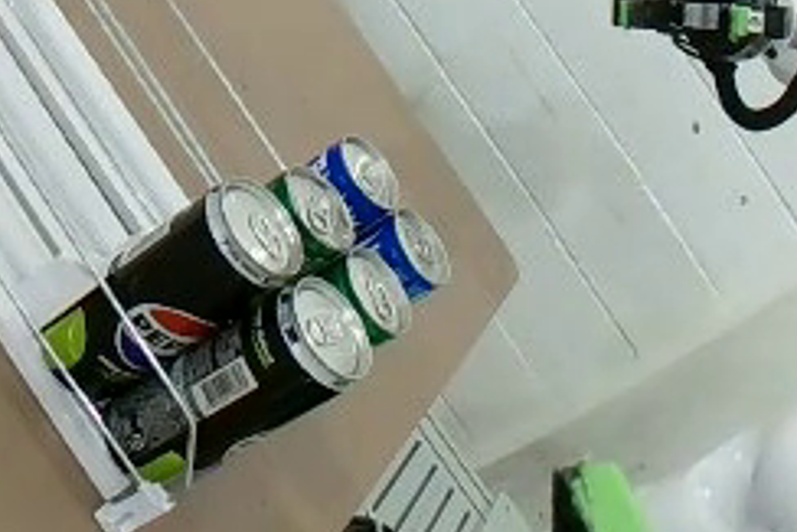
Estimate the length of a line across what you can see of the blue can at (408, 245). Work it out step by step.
True size: about 4.7 cm
Opposite edges: (386, 220), (439, 282)
Apparent size = sqrt((439 - 386)^2 + (282 - 220)^2) = 82 px
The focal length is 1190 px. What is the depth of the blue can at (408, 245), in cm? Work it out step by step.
Distance = focal length * true size / apparent size = 1190 * 4.7 / 82 = 68.2 cm
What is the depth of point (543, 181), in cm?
214.2
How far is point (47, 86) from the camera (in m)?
0.726
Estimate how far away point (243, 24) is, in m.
1.009
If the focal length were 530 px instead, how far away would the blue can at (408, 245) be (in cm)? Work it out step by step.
Distance = focal length * true size / apparent size = 530 * 4.7 / 82 = 30.4 cm
